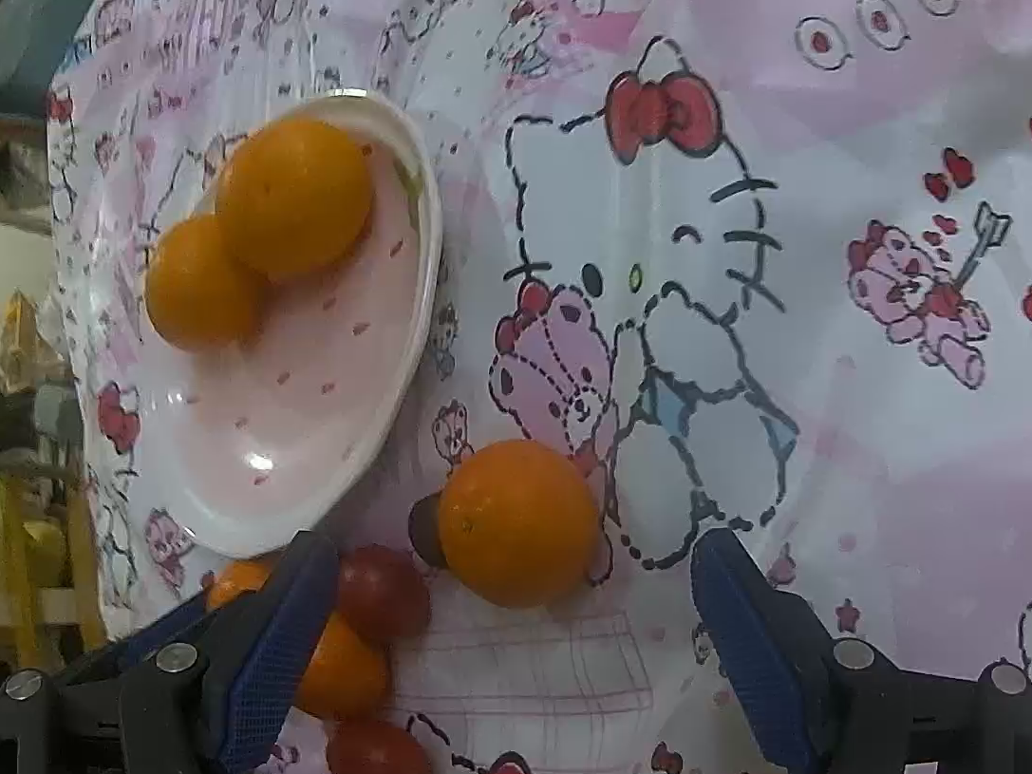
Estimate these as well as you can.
the lone mandarin located at [516, 520] grip opening (cm): 4.4
depth reading for the patterned desk cover located at [918, 326] (cm): 11.4
the lone mandarin located at [516, 520] distance to camera (cm): 13.5
